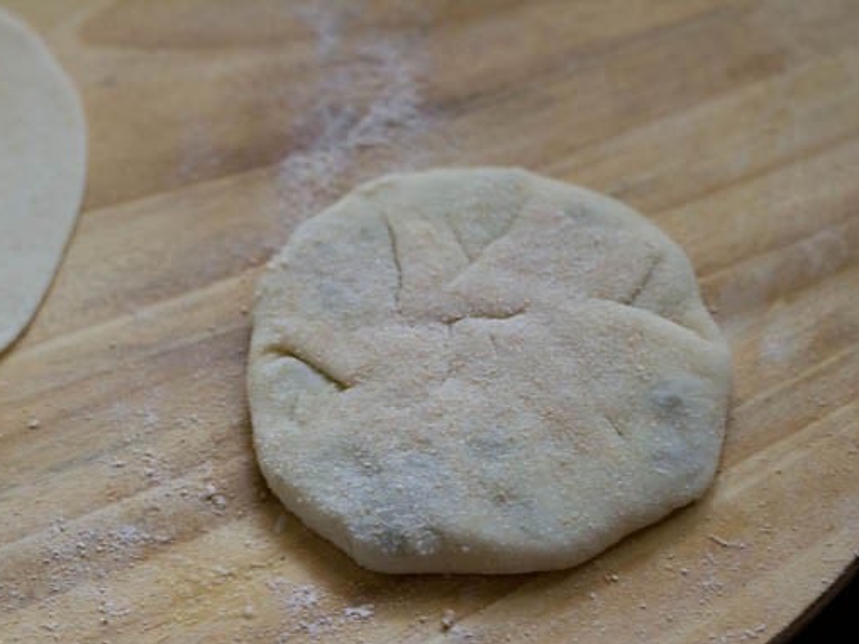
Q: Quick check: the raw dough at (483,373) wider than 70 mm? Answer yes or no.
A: Yes
